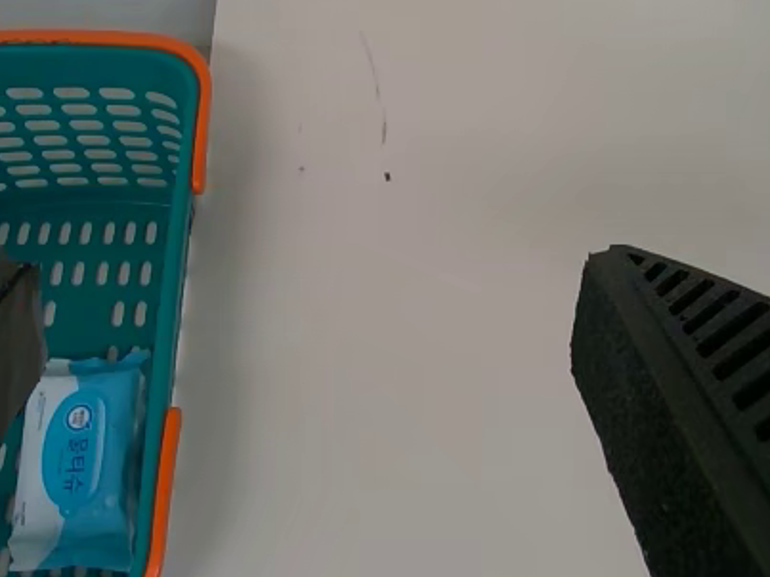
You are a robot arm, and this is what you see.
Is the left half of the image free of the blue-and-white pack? no
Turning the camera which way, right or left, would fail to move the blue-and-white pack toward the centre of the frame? right
